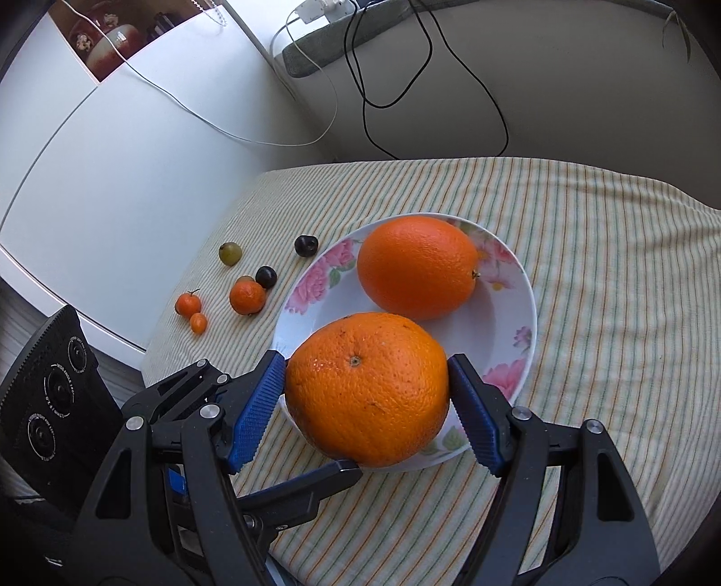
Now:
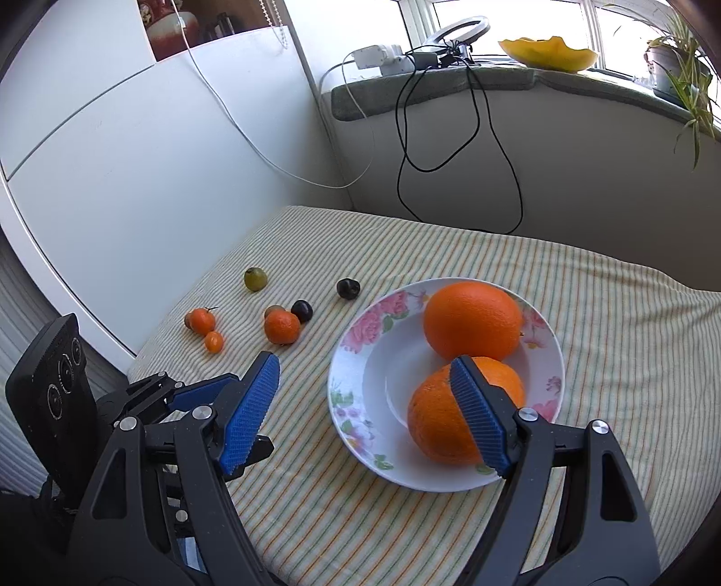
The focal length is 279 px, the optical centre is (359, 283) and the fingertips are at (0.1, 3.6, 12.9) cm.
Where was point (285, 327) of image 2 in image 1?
[245, 297]
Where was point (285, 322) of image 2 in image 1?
[245, 292]
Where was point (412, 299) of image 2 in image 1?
[358, 246]
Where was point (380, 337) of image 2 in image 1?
[327, 293]
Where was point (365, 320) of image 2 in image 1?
[310, 278]
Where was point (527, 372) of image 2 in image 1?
[492, 321]
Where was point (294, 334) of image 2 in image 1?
[257, 302]
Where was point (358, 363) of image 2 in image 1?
[306, 324]
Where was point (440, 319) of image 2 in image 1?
[370, 266]
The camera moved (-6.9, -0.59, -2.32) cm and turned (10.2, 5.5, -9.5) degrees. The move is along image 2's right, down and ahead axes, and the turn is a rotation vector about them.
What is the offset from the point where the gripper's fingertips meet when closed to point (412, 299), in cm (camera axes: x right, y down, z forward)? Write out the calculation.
In image 1: (358, 246)
Lens distortion: small
Corrected for the turn = (358, 246) rotated by (-10.2, -5.5, 9.5) degrees = (333, 294)
Parallax in x = 333 - 412 = -79 px
Pixels from centre = 333 - 359 = -26 px
Depth = (focal length * move right - pixels from centre * move ahead) / parallax = (279 * (-6.9) - (-26) * (-2.32)) / (-79) = (-1925.1 - 60.32) / (-79) = -1985.42 / (-79) = 25.1 cm
Right of the camera = (x - centre x) * depth / focal length = (412 - 359) * 25.1 / 279 = 4.8 cm
Down from the camera = (y - centre y) * depth / focal length = (299 - 283) * 25.1 / 279 = 1.4 cm
From the fingertips = (right, down, depth) - fingertips = (4.8, 1.4, 25.1) - (0.1, 3.6, 12.9) = (4.7, -2.2, 12.2) cm
Is that point where the fingertips would close? no
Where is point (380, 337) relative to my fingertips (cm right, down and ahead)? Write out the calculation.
In image 1: (327, 293)
Lens distortion: small
Corrected for the turn = (327, 293) rotated by (-10.2, -5.5, 9.5) degrees = (293, 336)
Parallax in x = 293 - 380 = -87 px
Pixels from centre = 293 - 359 = -66 px
Depth = (focal length * move right - pixels from centre * move ahead) / parallax = (279 * (-6.9) - (-66) * (-2.32)) / (-87) = (-1925.1 - 153.12) / (-87) = -2078.22 / (-87) = 23.9 cm
Right of the camera = (x - centre x) * depth / focal length = (380 - 359) * 23.9 / 279 = 1.8 cm
Down from the camera = (y - centre y) * depth / focal length = (337 - 283) * 23.9 / 279 = 4.6 cm
From the fingertips = (right, down, depth) - fingertips = (1.8, 4.6, 23.9) - (0.1, 3.6, 12.9) = (1.7, 1.0, 11.0) cm
Is that point where the fingertips would close? no
